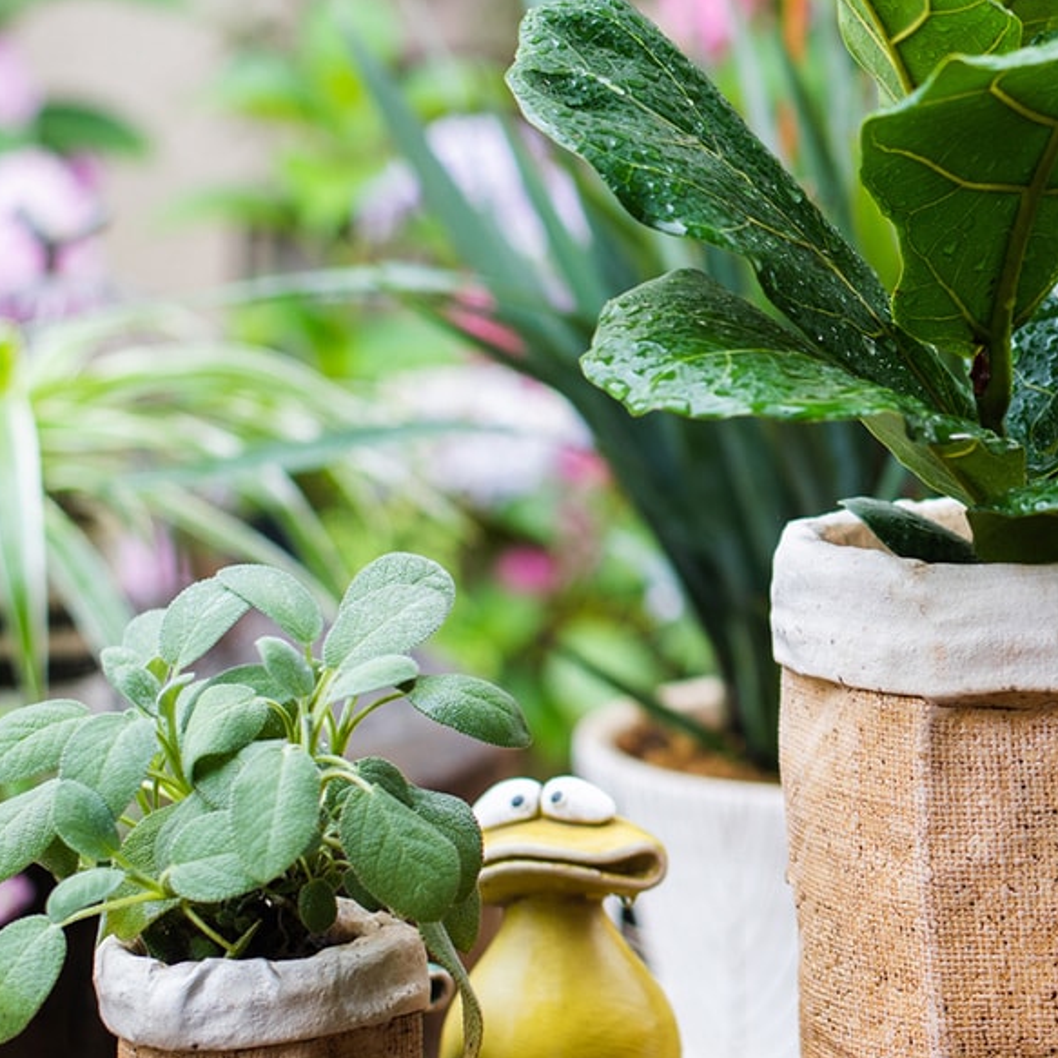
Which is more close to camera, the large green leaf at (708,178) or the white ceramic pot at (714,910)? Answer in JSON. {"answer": "large green leaf"}
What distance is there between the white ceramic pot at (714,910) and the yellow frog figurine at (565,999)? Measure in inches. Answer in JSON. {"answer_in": 13.9}
